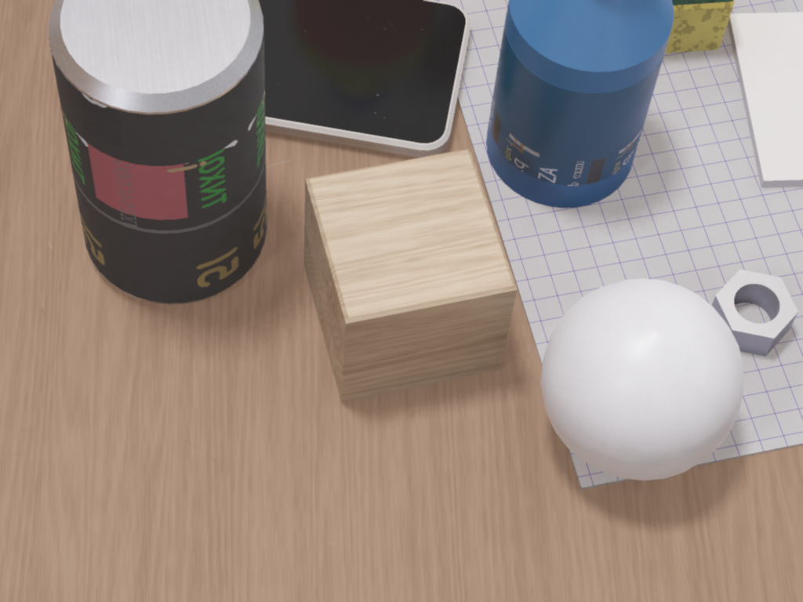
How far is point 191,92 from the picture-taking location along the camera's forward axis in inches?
21.40

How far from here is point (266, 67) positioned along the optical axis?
2.260ft

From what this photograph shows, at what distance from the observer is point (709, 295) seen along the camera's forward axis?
25.91 inches

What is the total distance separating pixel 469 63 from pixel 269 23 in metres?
0.08

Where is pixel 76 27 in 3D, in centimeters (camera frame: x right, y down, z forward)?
(-9.9, -8.3, 55.2)

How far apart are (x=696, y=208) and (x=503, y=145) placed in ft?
0.26

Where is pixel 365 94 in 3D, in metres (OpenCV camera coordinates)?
(-0.014, -0.078, 0.685)

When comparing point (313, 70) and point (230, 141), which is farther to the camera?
point (313, 70)

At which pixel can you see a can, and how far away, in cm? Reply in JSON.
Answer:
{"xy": [165, 139], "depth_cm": 55.5}

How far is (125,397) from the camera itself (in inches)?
24.62

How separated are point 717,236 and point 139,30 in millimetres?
237

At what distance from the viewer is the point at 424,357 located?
0.61 metres

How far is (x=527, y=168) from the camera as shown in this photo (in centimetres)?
65.9

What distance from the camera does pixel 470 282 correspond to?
0.59m

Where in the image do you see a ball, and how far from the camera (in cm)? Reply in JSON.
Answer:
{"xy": [642, 379], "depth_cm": 56.7}

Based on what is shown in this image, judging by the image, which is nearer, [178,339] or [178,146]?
[178,146]

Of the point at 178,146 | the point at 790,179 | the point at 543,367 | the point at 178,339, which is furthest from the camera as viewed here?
the point at 790,179

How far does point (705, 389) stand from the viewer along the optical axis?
572mm

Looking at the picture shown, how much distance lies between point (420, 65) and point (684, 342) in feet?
0.59
